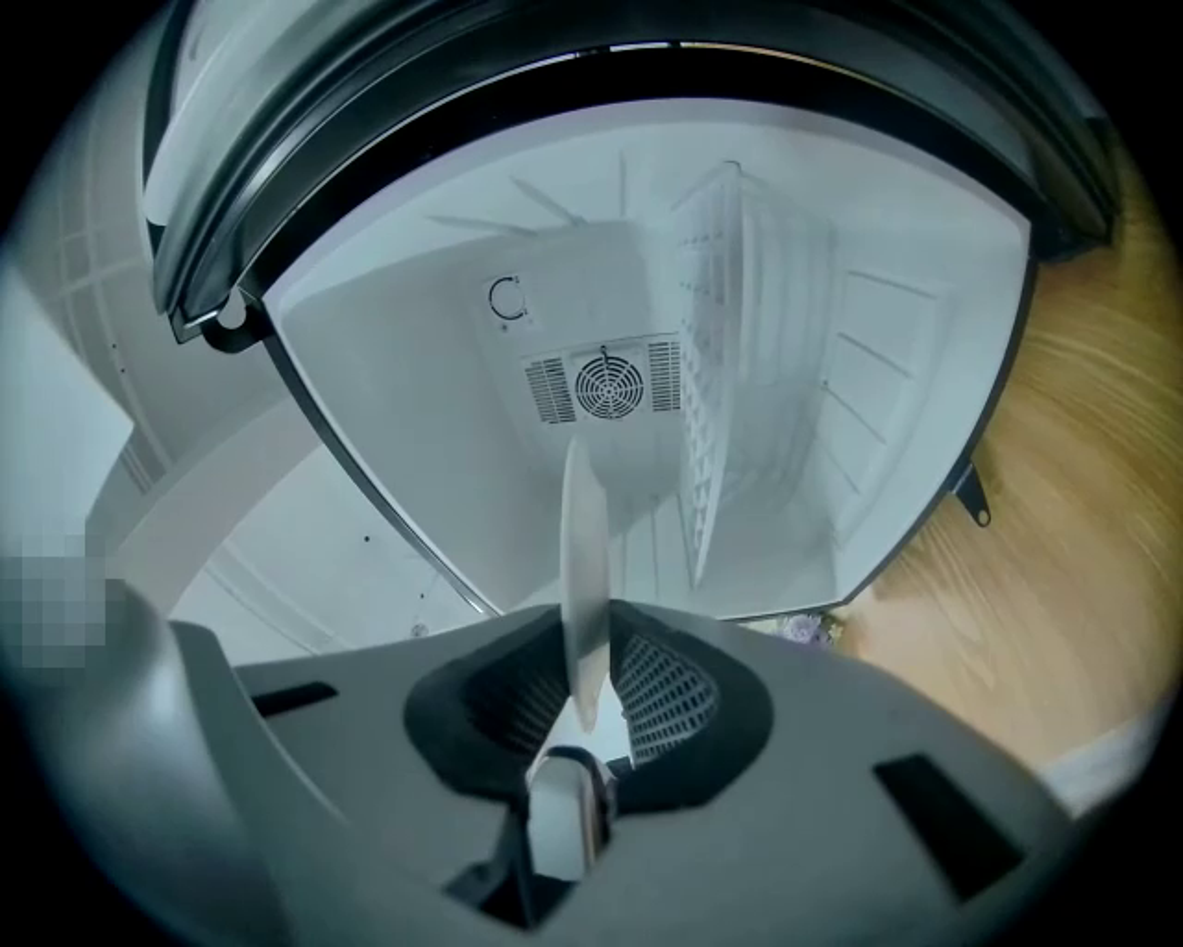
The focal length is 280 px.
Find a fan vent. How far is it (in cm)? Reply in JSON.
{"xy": [610, 385], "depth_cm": 31.8}
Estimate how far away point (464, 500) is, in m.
0.26
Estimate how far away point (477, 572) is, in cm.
26.8
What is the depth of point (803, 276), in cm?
21.4
